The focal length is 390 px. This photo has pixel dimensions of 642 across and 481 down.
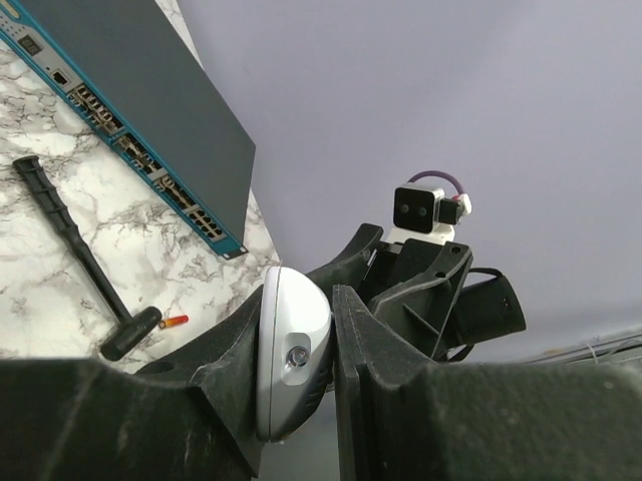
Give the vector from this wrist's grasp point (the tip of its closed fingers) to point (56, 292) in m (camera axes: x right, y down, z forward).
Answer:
(-0.234, 0.023, 0.200)

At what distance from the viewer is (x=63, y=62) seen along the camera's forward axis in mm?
403

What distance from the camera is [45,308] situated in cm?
33.6

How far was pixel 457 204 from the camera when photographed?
349mm

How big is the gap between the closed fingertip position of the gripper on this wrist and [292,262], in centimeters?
72.8

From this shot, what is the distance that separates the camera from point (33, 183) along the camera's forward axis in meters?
0.355

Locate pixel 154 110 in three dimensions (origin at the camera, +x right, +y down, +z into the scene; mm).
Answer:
(-222, -177, 513)

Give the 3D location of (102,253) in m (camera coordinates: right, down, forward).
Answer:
(-0.234, 0.008, 0.412)

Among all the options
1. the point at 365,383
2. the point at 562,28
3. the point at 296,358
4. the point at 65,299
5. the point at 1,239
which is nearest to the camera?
the point at 365,383

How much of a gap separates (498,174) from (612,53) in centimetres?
26.5

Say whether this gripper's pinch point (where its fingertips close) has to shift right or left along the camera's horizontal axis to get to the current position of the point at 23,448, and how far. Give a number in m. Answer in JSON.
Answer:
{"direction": "left", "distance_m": 0.017}

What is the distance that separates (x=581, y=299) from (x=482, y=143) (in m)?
0.356

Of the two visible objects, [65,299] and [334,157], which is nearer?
[65,299]

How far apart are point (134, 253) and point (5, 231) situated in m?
0.139

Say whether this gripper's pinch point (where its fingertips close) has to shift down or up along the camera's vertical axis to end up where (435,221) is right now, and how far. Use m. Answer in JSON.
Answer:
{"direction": "up", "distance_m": 0.040}

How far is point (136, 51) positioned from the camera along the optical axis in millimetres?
519

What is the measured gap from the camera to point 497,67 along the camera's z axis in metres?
0.713

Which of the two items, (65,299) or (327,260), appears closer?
(65,299)

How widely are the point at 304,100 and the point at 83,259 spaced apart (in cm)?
56.4

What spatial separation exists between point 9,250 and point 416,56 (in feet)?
2.315

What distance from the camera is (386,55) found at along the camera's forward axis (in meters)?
0.753

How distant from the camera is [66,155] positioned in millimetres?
410

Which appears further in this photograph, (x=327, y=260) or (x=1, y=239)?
(x=327, y=260)

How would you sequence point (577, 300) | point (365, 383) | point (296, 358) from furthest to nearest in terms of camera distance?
point (577, 300)
point (296, 358)
point (365, 383)

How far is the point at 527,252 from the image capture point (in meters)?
0.759

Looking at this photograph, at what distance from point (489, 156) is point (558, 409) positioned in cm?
79.1

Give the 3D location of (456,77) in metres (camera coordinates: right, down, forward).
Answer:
(0.250, -0.315, 0.732)
